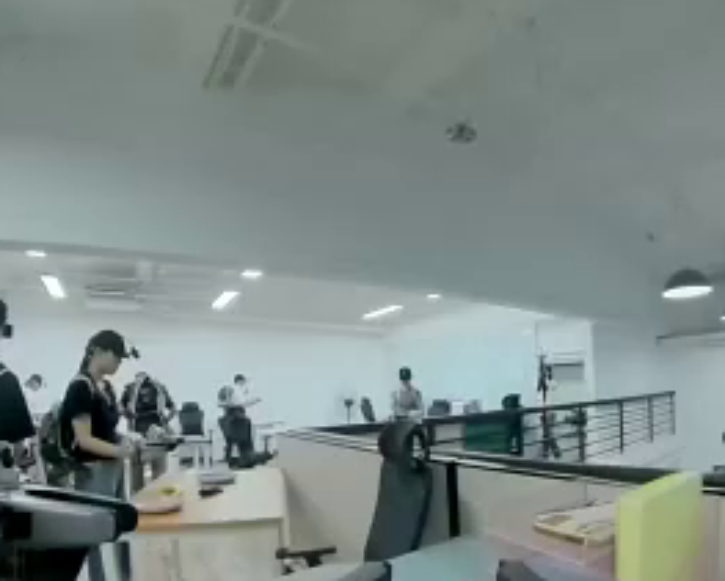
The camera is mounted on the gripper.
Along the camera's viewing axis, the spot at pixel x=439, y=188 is 3.59 metres out.
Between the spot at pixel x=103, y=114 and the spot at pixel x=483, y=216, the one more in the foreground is the spot at pixel x=103, y=114.
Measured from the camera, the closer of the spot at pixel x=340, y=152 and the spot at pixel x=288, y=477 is the spot at pixel x=288, y=477.
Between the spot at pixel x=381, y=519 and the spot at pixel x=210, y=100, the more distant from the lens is the spot at pixel x=210, y=100.
